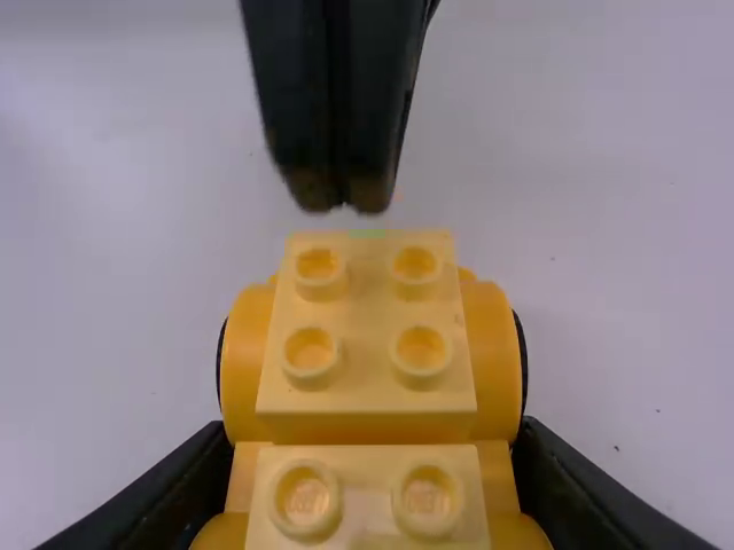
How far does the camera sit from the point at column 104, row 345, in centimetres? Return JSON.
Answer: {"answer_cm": 12.0}
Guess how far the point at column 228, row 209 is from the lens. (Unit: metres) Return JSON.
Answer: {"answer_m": 0.149}
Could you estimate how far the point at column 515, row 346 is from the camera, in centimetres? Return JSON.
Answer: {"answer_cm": 8.2}
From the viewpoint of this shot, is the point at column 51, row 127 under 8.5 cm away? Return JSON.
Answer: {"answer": false}
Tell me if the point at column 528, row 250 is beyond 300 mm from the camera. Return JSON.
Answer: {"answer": false}
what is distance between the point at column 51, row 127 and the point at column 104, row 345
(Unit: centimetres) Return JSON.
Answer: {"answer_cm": 11.5}
